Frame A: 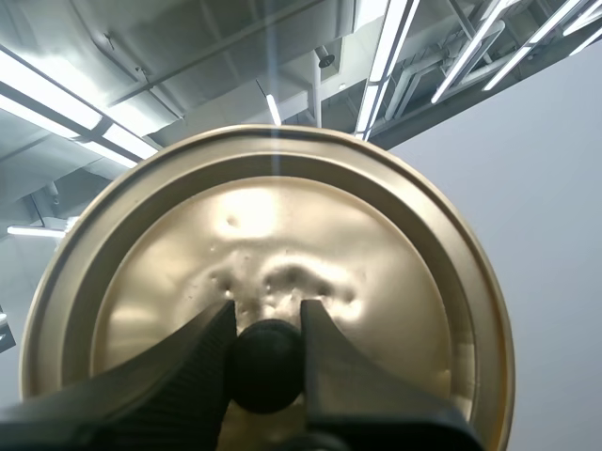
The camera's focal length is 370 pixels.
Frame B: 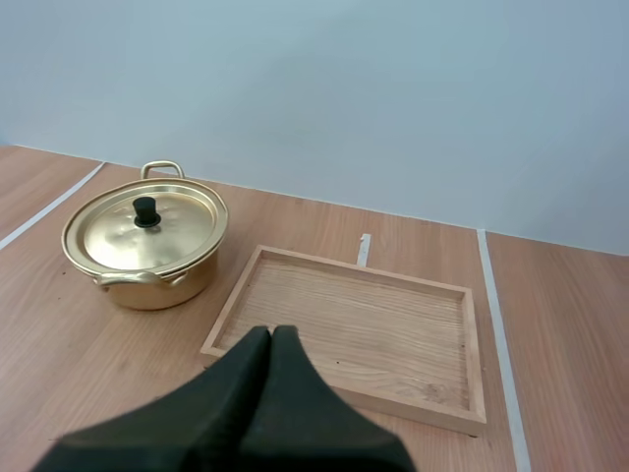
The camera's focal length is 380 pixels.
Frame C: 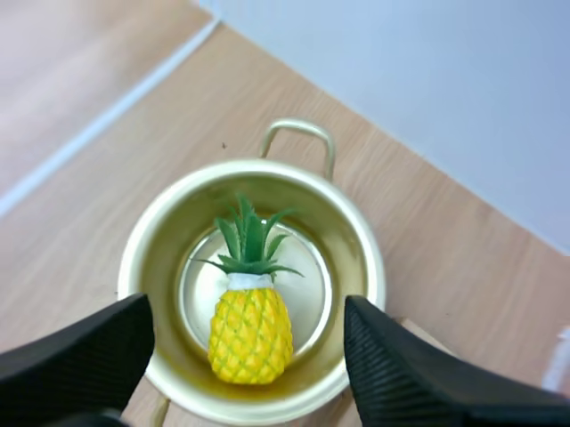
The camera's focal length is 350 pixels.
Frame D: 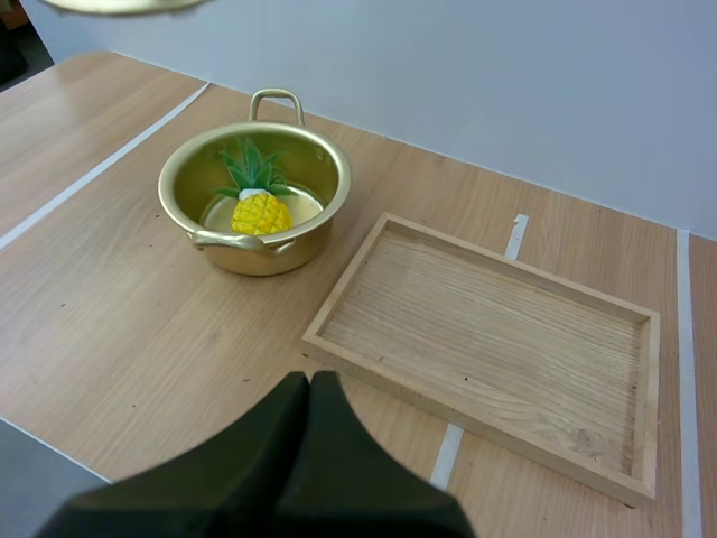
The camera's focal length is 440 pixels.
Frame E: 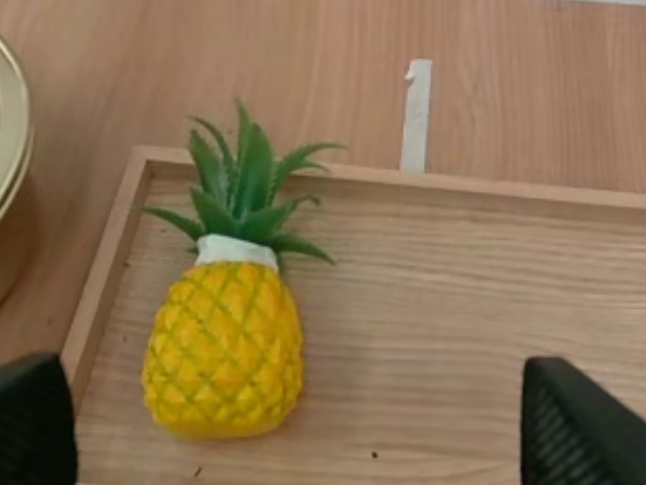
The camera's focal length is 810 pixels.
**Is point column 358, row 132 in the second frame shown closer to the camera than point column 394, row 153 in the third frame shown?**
no

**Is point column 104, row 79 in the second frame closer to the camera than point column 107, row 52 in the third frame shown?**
no

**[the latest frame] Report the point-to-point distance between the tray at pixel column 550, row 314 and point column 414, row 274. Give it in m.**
0.061 metres

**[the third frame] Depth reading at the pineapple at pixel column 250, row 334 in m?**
0.214 metres

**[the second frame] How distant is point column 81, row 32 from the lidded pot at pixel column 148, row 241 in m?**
0.329 metres

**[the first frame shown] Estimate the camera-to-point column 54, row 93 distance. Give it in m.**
1.041 metres

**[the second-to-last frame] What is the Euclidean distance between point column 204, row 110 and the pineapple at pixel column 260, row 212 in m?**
0.273 metres

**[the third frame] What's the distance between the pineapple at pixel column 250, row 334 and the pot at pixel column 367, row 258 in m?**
0.088 metres

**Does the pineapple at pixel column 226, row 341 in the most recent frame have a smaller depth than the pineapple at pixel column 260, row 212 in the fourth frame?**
yes

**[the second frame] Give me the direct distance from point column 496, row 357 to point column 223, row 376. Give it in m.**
0.389 metres

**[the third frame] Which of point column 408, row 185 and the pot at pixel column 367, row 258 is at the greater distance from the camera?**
point column 408, row 185

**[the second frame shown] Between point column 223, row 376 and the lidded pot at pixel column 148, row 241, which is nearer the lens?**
point column 223, row 376

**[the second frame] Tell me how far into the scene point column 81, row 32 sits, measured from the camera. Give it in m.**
0.498 metres

